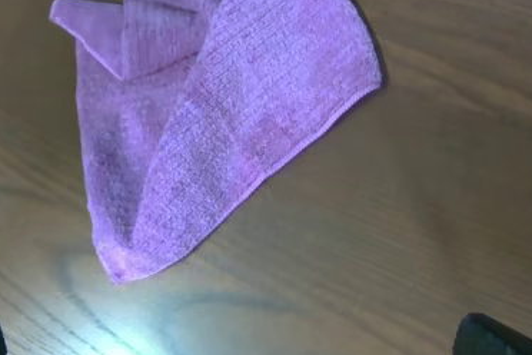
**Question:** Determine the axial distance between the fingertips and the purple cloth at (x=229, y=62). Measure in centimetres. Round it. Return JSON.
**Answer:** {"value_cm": 29}

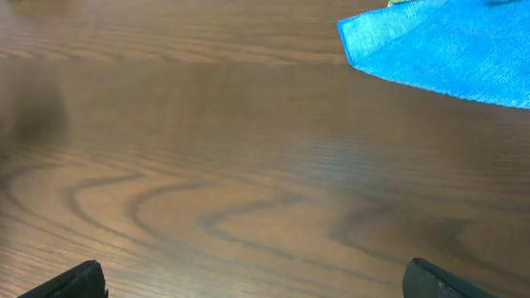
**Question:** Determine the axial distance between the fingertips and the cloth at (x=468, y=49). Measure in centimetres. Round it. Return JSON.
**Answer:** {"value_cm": 29}

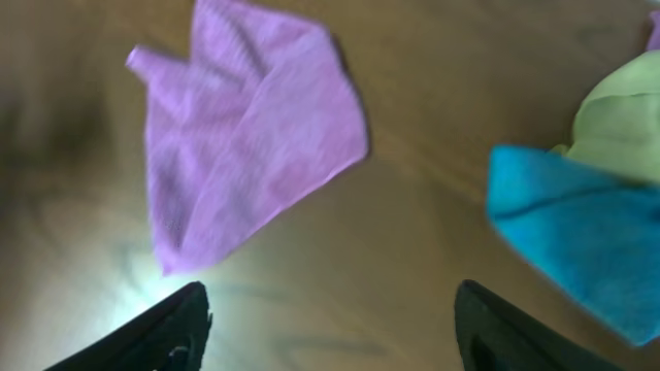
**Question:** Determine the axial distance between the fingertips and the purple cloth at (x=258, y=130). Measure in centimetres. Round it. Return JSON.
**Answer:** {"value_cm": 28}

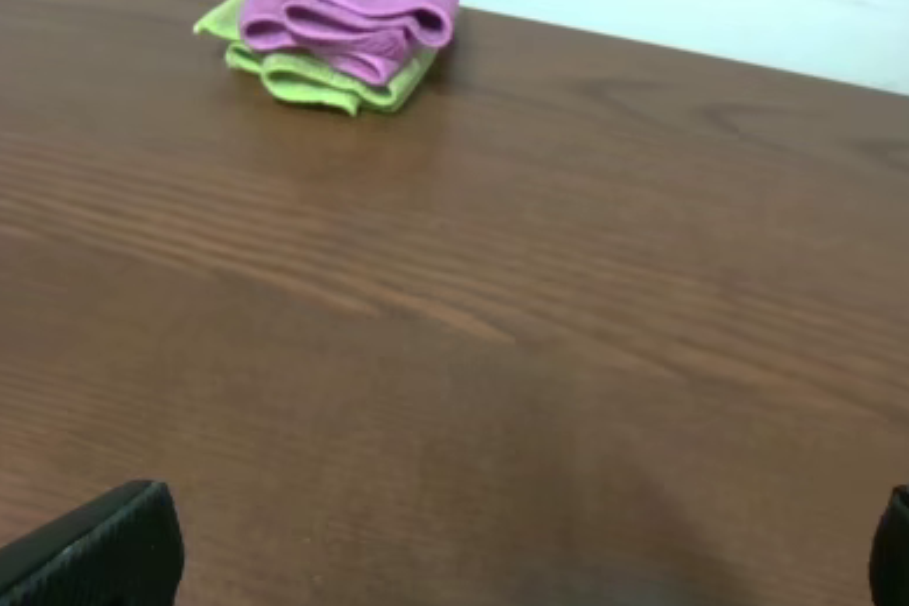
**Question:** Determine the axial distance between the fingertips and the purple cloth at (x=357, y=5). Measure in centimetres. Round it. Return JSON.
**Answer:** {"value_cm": 37}

